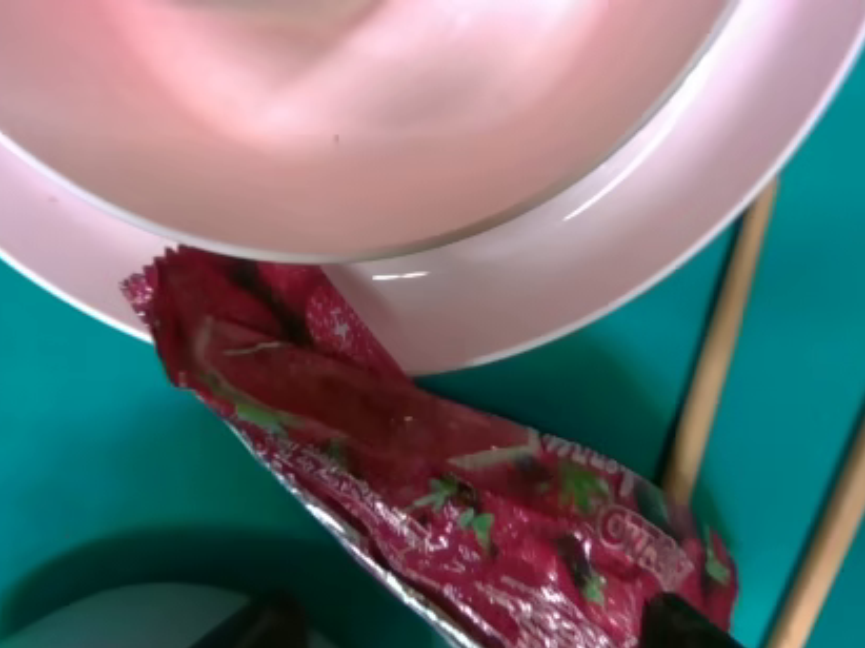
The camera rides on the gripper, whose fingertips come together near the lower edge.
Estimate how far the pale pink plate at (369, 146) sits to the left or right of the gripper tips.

Left by 1.9 centimetres.

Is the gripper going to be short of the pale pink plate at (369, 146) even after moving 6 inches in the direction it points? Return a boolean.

False

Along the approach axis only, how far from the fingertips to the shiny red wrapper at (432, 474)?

2.3 centimetres.

